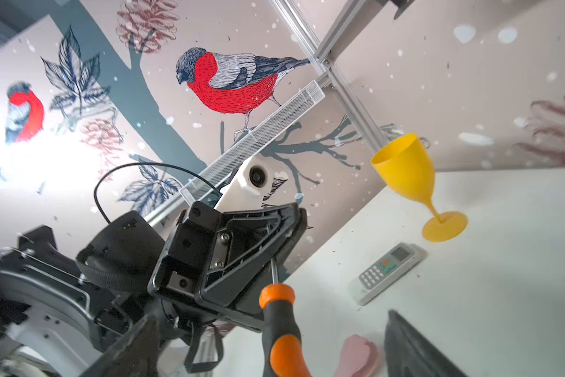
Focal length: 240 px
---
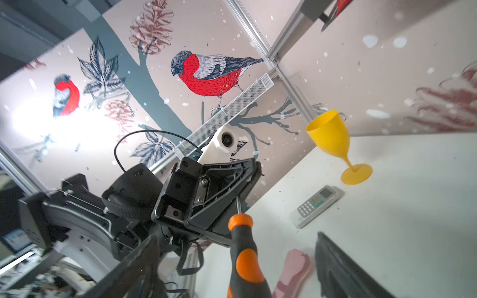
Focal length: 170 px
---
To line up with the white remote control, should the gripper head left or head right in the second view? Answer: right
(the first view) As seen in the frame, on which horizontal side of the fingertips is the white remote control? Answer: right
